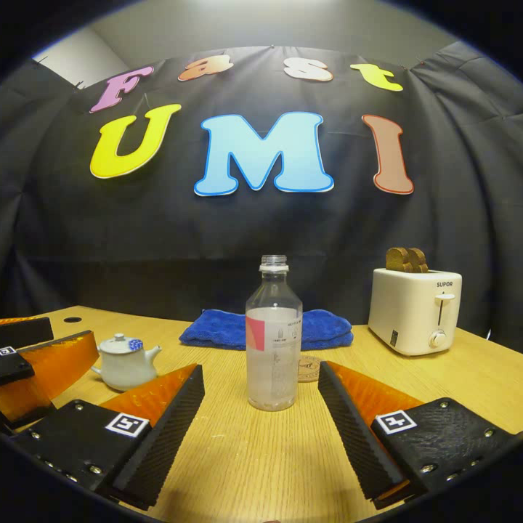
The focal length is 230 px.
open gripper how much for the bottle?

Approx. 5.3 cm

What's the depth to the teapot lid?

Approx. 23.6 cm

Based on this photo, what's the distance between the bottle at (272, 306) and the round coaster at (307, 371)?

Approx. 18.6 cm

